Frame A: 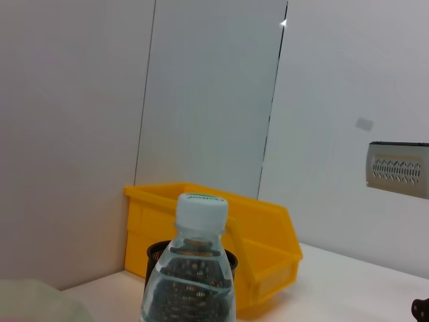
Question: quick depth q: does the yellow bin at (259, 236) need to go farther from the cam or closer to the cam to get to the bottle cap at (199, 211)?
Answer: closer

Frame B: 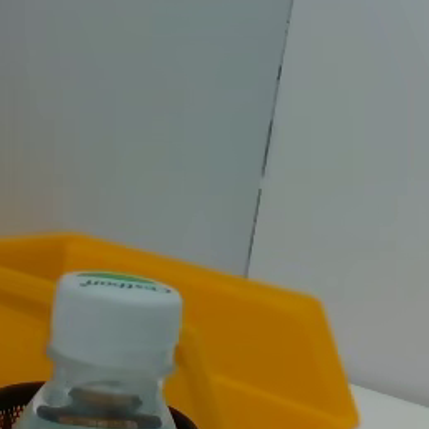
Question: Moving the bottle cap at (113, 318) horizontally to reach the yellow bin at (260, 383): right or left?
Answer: right

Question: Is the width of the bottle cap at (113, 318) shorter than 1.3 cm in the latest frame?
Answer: no

